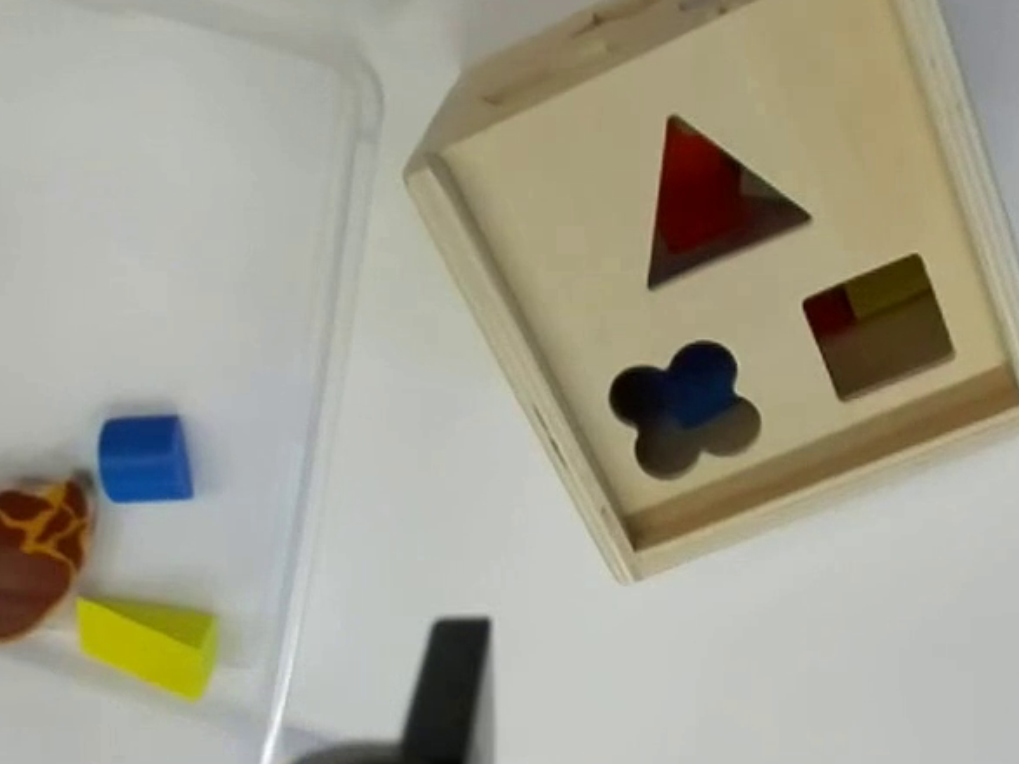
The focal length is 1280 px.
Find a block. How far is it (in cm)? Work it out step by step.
Pixel: (146, 637)
Endpoints: (79, 632), (214, 659)
Size in pixels = sqrt((214 - 79)^2 + (659 - 632)^2) = 138 px
True size ≈ 5.7 cm
Distance from the camera = focal length * true size / size in pixels = 1280 * 5.7 / 138 = 52.9 cm
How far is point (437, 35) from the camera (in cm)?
43.5
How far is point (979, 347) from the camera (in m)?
0.359
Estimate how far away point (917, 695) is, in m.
0.574
